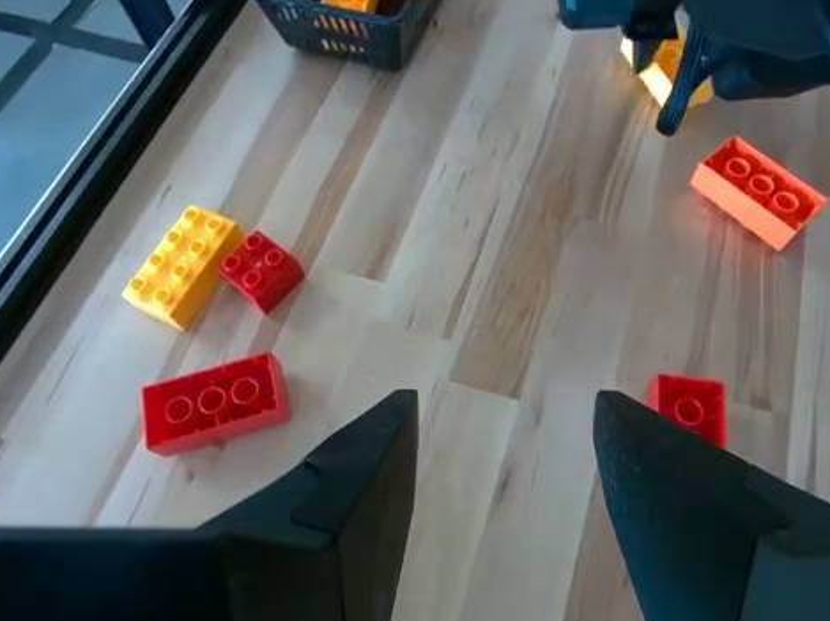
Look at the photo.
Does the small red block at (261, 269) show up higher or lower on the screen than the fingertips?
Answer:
Higher
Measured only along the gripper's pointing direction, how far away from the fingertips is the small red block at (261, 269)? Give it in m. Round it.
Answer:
0.20 m
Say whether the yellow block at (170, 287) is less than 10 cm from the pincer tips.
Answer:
No
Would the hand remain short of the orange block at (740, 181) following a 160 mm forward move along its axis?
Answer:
Yes
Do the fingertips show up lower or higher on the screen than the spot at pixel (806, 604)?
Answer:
Higher
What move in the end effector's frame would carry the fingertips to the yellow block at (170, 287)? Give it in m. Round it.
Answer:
Left 0.17 m, down 0.03 m and forward 0.20 m
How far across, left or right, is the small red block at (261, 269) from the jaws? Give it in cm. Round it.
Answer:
Left 12 cm
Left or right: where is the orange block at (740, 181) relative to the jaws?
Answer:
Right
